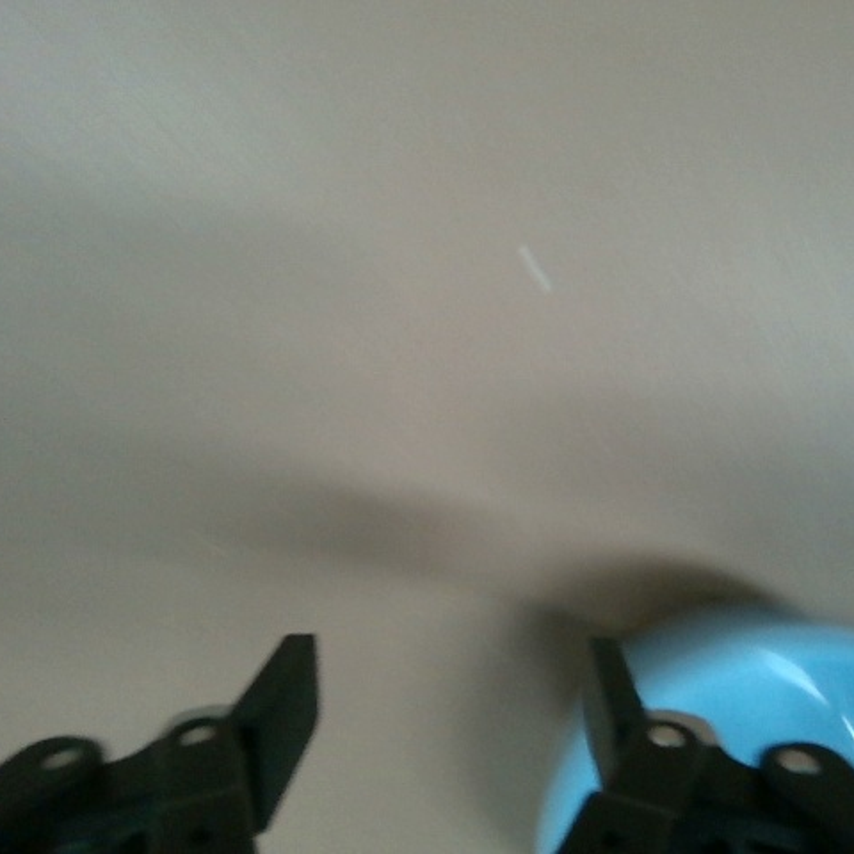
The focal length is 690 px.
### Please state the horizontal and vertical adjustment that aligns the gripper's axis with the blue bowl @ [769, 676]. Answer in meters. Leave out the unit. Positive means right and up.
(+0.101, -0.023)

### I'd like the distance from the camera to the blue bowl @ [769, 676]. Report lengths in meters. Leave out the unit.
0.226

